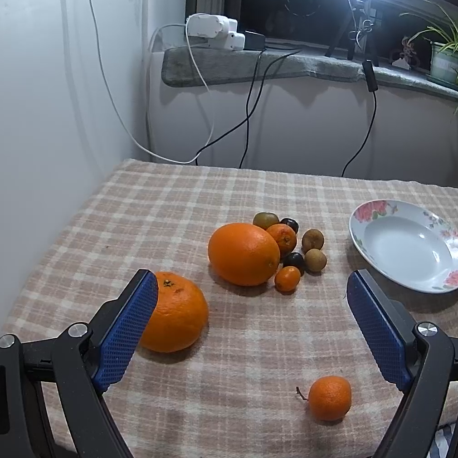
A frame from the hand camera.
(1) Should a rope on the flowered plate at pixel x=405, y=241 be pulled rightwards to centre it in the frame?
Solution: no
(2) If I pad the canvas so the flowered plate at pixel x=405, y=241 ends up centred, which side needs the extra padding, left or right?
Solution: right
